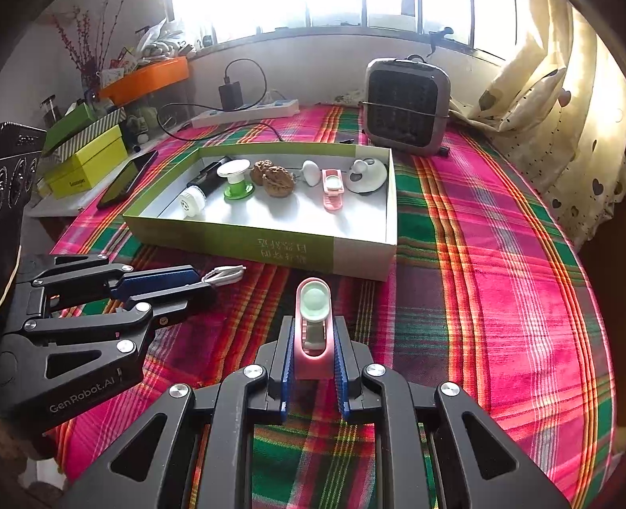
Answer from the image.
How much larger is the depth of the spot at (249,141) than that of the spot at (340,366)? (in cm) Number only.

27.5

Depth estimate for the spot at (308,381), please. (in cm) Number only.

12.1

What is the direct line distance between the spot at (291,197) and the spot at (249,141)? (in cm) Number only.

19.3

